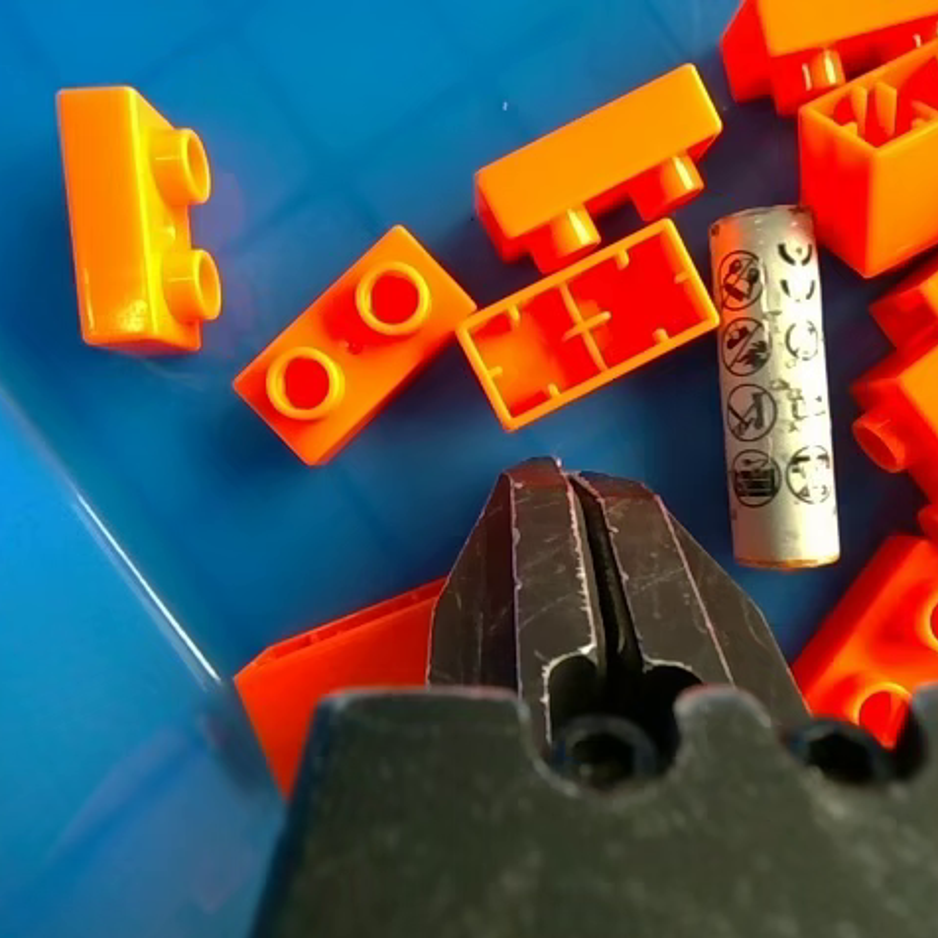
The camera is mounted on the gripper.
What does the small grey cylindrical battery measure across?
13 millimeters
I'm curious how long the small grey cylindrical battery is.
47 millimeters
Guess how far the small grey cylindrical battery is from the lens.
101 millimeters
